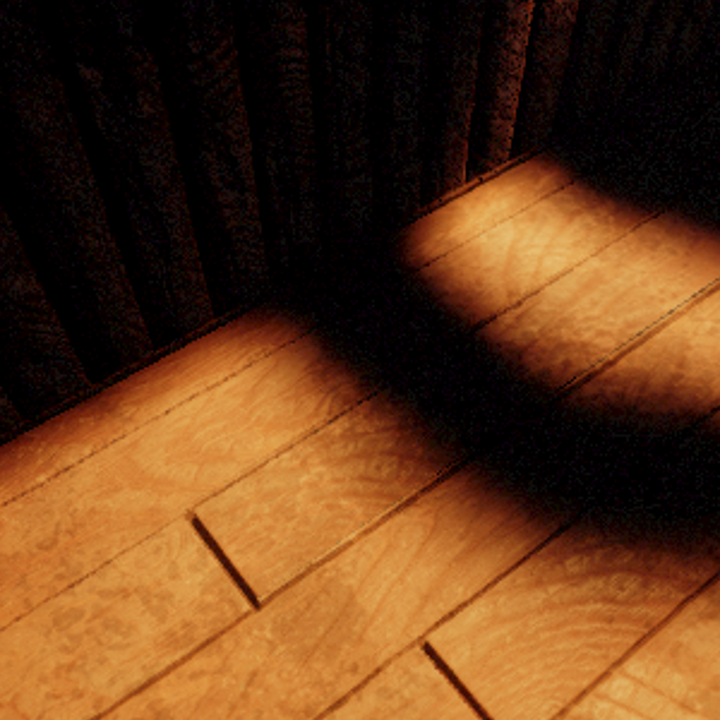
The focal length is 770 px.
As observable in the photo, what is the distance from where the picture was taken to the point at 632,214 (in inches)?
81.9

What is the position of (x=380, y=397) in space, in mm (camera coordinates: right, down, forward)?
(47, 93, 1688)

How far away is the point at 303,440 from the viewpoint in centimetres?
162

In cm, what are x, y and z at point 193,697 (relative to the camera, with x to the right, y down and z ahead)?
(-29, 59, 126)

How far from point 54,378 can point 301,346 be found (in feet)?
1.75

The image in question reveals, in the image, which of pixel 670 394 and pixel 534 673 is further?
pixel 670 394

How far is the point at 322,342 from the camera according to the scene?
1.80 metres

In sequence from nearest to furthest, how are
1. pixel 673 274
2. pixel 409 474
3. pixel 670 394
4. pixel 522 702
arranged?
pixel 522 702 → pixel 409 474 → pixel 670 394 → pixel 673 274

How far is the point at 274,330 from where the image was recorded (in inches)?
72.1

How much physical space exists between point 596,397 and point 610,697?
26.2 inches

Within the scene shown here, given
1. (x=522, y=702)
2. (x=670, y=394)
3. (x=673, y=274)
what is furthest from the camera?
(x=673, y=274)

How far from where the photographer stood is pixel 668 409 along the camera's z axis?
5.46ft

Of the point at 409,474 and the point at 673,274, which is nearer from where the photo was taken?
the point at 409,474

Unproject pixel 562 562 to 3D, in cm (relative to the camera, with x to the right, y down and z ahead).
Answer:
(39, 40, 142)

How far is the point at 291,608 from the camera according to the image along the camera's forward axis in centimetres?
137

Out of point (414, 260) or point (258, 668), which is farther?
point (414, 260)

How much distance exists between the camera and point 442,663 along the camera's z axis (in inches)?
51.1

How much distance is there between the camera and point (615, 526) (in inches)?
58.0

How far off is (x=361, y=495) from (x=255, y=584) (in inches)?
10.9

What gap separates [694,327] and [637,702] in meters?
0.92

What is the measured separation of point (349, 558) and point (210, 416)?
0.46 m

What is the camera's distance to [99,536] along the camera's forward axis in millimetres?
1478

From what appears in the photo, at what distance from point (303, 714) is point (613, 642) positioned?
22.4 inches
